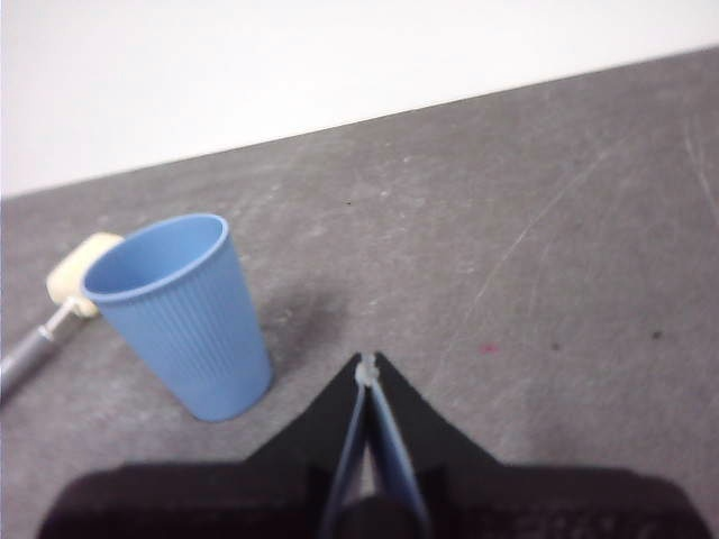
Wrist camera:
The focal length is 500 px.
The depth at the cup @ 185,314 is 10 inches.
Between the spot at pixel 5,428 and the spot at pixel 330,464, the greater distance from the camera belongs to the spot at pixel 5,428.
The range offset of the spot at pixel 558,295 beyond the spot at pixel 379,460 is 8 inches.
In camera coordinates, the spot at pixel 539,226 has a depth of 15 inches.
From the cup @ 185,314 to the spot at pixel 379,460 it is 7 inches.
In camera coordinates, the spot at pixel 544,147 has a depth of 20 inches.
From the viewpoint of this photo, the spot at pixel 382,328 is 13 inches away.
Between the spot at pixel 539,226 and the spot at pixel 330,464, the distance is 13 inches.
